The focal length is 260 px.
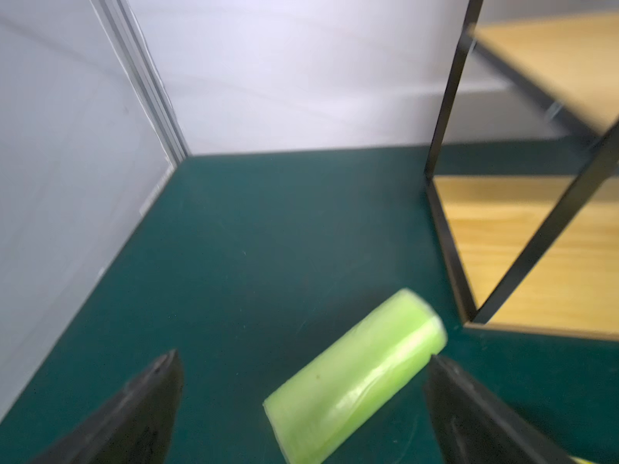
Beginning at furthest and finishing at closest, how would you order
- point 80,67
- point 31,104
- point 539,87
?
point 80,67 → point 31,104 → point 539,87

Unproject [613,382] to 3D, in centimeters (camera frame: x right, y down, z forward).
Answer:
(22.5, 10.4, 19.9)

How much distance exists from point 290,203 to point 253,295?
0.463 feet

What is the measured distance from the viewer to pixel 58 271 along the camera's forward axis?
0.995 feet

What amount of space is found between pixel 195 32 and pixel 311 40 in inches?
7.06

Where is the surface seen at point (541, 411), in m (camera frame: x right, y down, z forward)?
(0.165, 0.120, 0.192)

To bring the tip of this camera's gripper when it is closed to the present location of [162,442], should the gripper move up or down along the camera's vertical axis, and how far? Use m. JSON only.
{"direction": "down", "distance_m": 0.019}

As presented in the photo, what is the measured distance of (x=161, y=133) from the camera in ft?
1.50

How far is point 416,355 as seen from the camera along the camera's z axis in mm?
194

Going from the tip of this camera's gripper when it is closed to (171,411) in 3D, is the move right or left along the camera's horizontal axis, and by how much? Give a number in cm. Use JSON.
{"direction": "left", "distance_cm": 4.7}

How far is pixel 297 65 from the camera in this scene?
0.40 metres

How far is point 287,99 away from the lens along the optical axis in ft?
1.44

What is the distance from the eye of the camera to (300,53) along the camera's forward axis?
15.39 inches

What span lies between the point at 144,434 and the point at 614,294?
348 millimetres

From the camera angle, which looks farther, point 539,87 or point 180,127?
point 180,127

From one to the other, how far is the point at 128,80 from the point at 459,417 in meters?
0.53

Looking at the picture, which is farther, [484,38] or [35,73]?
[35,73]

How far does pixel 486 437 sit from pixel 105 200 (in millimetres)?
456

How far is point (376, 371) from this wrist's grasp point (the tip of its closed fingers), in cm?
10.8

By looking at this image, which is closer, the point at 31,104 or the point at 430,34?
the point at 31,104

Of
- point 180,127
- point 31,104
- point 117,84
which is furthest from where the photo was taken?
point 180,127

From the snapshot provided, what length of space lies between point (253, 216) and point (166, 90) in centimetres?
29.2

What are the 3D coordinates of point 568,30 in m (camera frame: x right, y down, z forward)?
(0.205, -0.150, 0.206)

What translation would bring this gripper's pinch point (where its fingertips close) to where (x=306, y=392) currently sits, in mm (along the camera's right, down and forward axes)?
(-1, 51, 79)

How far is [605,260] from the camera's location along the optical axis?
253 millimetres

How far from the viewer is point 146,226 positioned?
36.8cm

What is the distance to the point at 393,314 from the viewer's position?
20.4 centimetres
